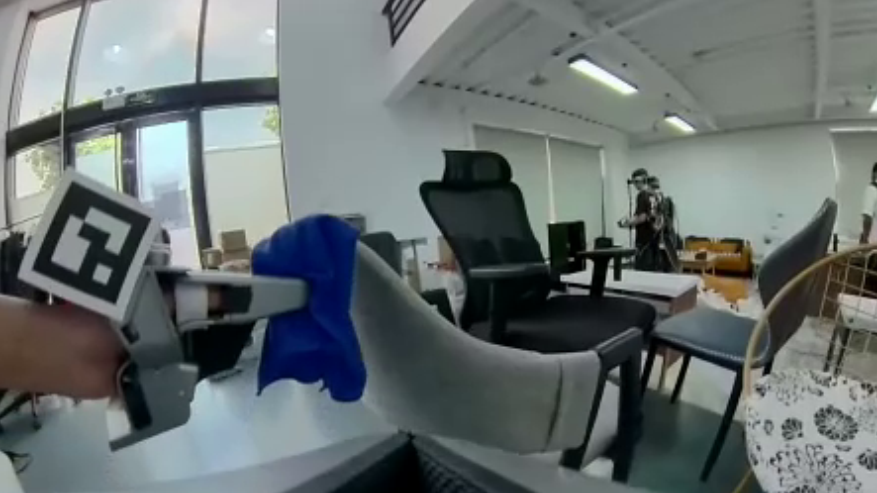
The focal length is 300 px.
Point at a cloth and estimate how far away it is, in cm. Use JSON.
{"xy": [313, 309], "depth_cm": 23.9}
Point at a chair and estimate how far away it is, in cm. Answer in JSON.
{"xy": [466, 357], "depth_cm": 28.5}
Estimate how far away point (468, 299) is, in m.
1.016
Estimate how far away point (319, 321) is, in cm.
23.9
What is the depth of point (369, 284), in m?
0.304
